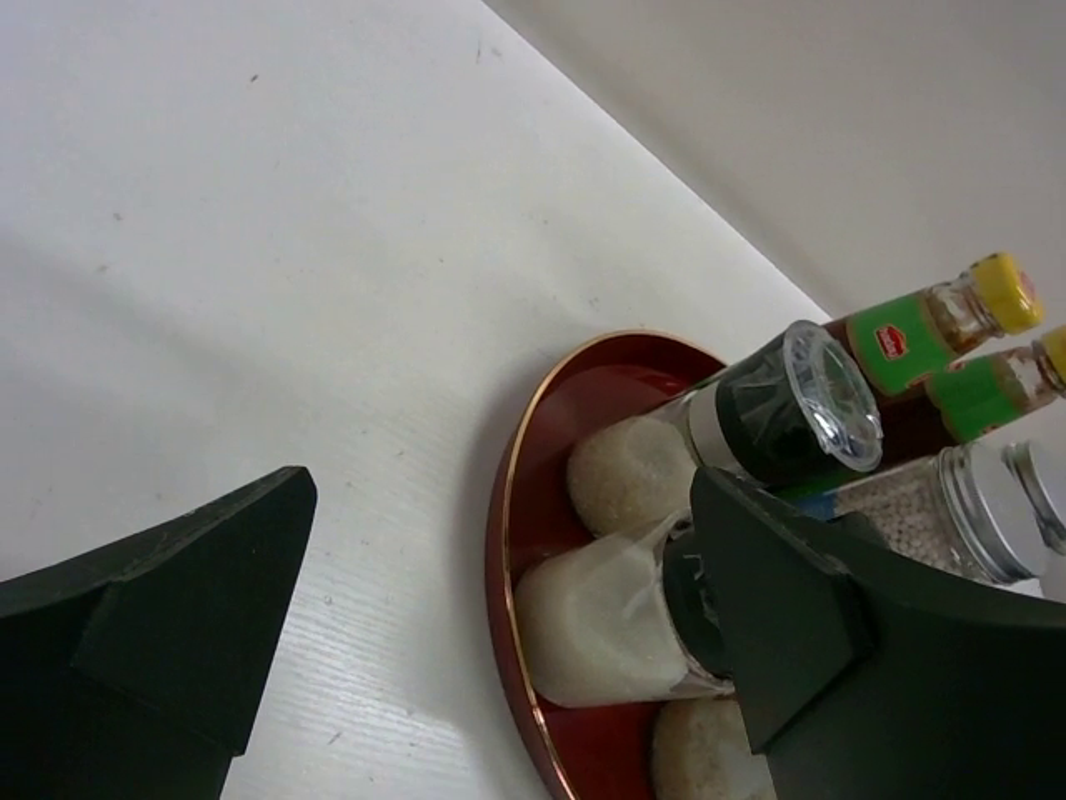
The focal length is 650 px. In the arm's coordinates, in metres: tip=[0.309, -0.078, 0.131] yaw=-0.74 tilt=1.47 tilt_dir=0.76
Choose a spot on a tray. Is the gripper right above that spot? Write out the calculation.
Tray: pixel (590, 750)
Spot straight below the gripper: (299, 598)
Gap right in the image ~ 0.135 m
Gap up in the image ~ -0.041 m
Image right, in the arm's axes = (cos(yaw), sin(yaw)) = (cos(-0.74), sin(-0.74)) = (0.738, -0.674)
Image up, in the arm's axes = (-sin(yaw), cos(yaw)) = (0.674, 0.738)
Move = gap right * image right + gap up * image up = 0.135 * (0.738, -0.674) + (-0.041) * (0.674, 0.738) = (0.072, -0.121) m
Goal = tip + move = (0.309, -0.078) + (0.072, -0.121) = (0.381, -0.199) m
Length of the move = sqrt(0.072**2 + (-0.121)**2) = 0.141 m
Lined up (within 0.02 m)? 0.141 >= 0.02, so no
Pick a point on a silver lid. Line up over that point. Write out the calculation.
Silver lid: pixel (990, 507)
Spot straight below the gripper: (299, 598)
Gap right in the image ~ 0.205 m
Gap up in the image ~ 0.035 m
Image right, in the arm's axes = (cos(yaw), sin(yaw)) = (cos(-0.74), sin(-0.74)) = (0.738, -0.674)
Image up, in the arm's axes = (-sin(yaw), cos(yaw)) = (0.674, 0.738)
Move = gap right * image right + gap up * image up = 0.205 * (0.738, -0.674) + 0.035 * (0.674, 0.738) = (0.175, -0.112) m
Goal = tip + move = (0.309, -0.078) + (0.175, -0.112) = (0.484, -0.190) m
Length of the move = sqrt(0.175**2 + (-0.112)**2) = 0.208 m
Already lined up (within 0.02 m)? 0.208 >= 0.02, so no
